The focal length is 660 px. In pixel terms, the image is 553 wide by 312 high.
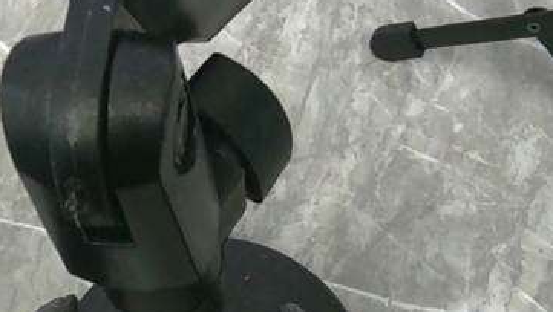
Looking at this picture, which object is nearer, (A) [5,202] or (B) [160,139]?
(B) [160,139]

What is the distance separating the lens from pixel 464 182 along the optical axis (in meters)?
0.28

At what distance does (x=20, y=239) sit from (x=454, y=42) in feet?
0.62

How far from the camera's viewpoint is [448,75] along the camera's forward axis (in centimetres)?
30.0

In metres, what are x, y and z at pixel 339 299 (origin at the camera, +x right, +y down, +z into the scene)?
(0.023, 0.054, 0.250)

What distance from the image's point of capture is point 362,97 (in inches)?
11.55

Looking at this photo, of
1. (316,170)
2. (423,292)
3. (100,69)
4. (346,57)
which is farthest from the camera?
(346,57)

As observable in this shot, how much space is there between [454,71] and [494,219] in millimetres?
70

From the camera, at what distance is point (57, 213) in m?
0.08

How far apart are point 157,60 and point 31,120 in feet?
0.05

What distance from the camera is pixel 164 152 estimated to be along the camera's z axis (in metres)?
0.07

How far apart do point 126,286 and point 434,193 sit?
0.20 meters

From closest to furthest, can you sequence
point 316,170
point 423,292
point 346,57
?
point 423,292
point 316,170
point 346,57

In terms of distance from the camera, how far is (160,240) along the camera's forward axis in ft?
0.27

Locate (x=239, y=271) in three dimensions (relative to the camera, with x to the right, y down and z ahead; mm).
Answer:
(-14, 42, 238)

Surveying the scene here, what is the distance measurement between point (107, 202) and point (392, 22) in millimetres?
257

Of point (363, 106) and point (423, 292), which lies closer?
point (423, 292)

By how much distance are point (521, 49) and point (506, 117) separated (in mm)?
36

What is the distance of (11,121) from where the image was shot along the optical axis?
7.3 cm

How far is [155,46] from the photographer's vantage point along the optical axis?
0.240 feet

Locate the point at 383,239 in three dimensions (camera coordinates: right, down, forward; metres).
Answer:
(0.041, 0.033, 0.263)

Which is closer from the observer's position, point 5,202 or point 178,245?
point 178,245

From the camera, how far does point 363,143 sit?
283 millimetres
